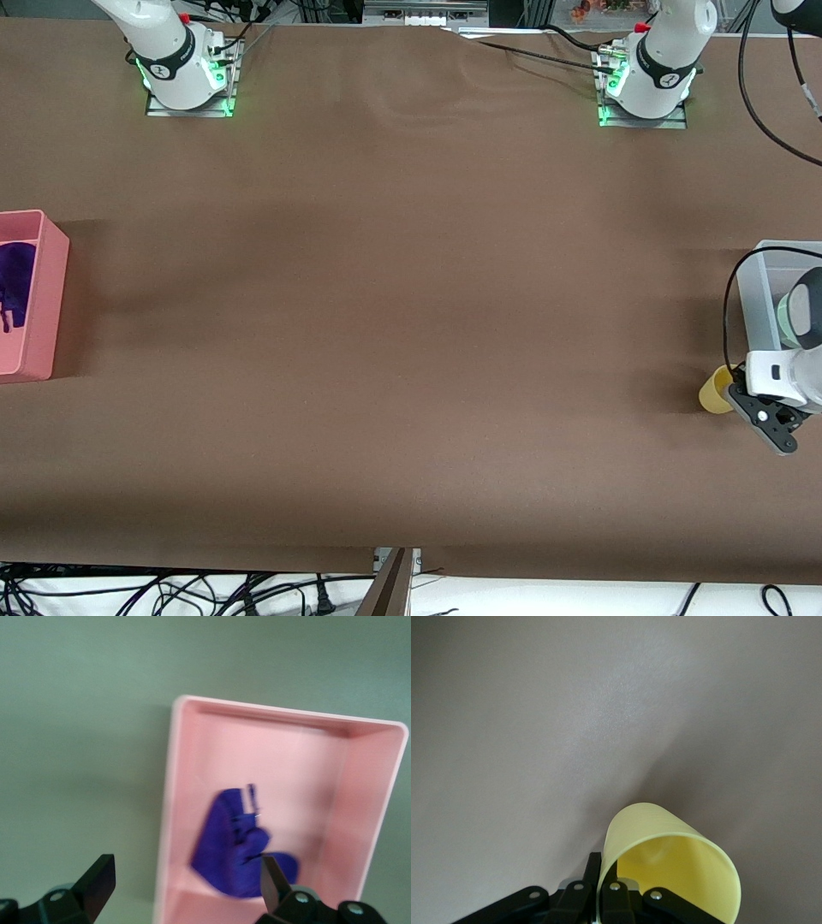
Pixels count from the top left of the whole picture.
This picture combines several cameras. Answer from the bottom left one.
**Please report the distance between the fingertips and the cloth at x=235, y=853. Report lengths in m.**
0.194 metres

